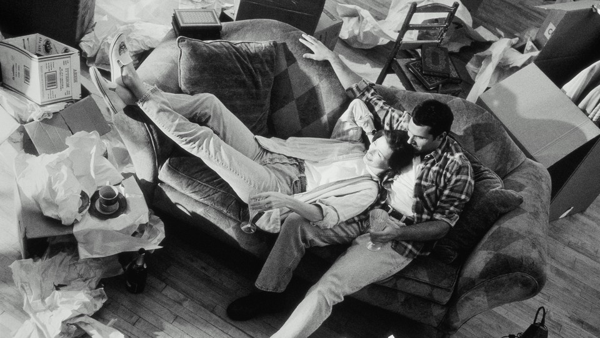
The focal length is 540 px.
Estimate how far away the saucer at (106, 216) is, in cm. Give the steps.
Endpoints: (89, 206), (128, 206)
Physical size ≈ 15.0 cm
Apparent size = 128 - 89 = 39 px
Depth = focal length * physical size / apparent size = 540 * 15.0 / 39 = 207.7 cm
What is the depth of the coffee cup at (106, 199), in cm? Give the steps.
Endpoints: (107, 185), (107, 214)
Physical size ≈ 11.4 cm
Apparent size = 214 - 185 = 29 px
Depth = focal length * physical size / apparent size = 540 * 11.4 / 29 = 212.3 cm
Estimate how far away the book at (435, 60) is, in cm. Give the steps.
Endpoints: (435, 45), (435, 76)
Physical size ≈ 18.7 cm
Apparent size = 76 - 45 = 31 px
Depth = focal length * physical size / apparent size = 540 * 18.7 / 31 = 325.7 cm
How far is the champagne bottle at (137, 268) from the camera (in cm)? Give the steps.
Endpoints: (139, 250), (139, 293)
Physical size ≈ 17.7 cm
Apparent size = 293 - 250 = 43 px
Depth = focal length * physical size / apparent size = 540 * 17.7 / 43 = 222.3 cm
